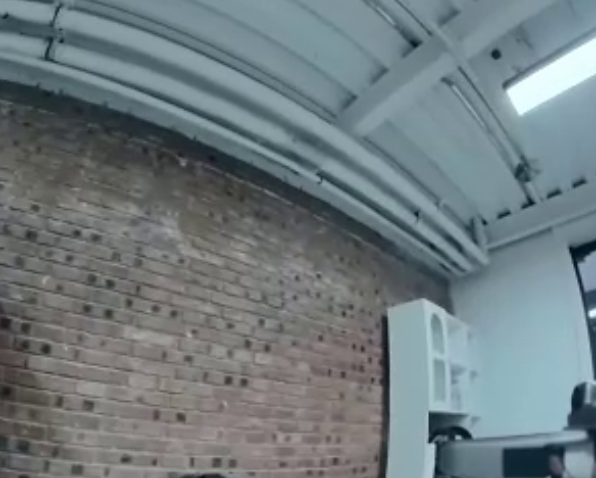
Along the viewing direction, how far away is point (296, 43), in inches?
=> 61.5 inches
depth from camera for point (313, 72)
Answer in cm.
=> 170.5 centimeters
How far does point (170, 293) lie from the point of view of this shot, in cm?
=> 112.0 centimeters
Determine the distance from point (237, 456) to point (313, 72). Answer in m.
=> 1.914 meters
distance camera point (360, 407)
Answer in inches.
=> 62.7 inches
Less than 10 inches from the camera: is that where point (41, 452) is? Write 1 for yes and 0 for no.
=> 0
